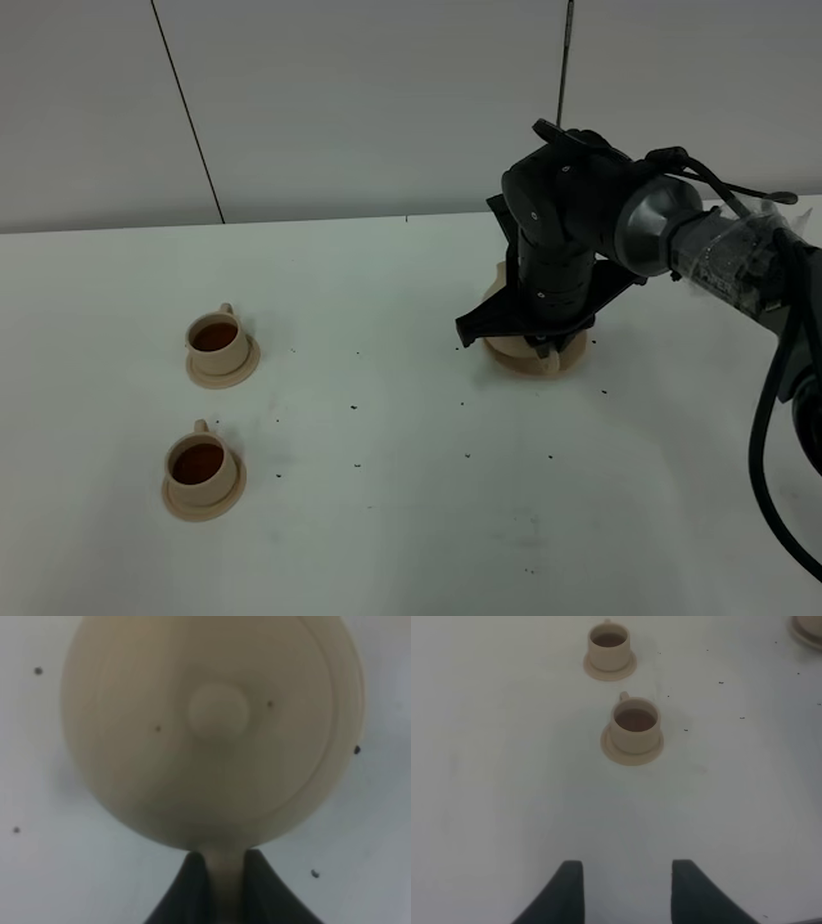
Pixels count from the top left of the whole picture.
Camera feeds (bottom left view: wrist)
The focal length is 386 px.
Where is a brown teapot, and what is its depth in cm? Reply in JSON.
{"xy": [218, 732], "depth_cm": 14.8}
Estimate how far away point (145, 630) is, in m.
0.14
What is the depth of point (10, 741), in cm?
16.1
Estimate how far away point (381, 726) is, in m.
0.17
